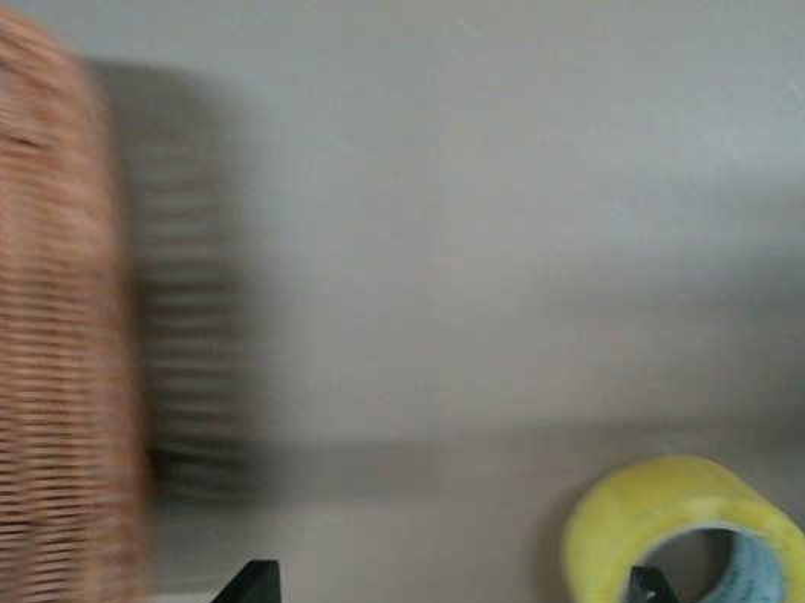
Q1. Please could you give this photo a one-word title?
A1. Tape

Q2. how far left or right do the fingers have to go to be in line with the tape @ x=690, y=568
A rough figure will do.
A2. 12 centimeters right.

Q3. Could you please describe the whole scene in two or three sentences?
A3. A woven, reddish-brown wicker object stands at the left edge, casting a shadow on a plain greyish surface. A roll of yellow tape lies at the lower right, partly cut off by the edge of the photo. Two dark tips, probably the gripper's fingers, show along the bottom, and the image is somewhat blurry.

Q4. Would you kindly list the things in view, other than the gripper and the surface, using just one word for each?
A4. Wicker, tape

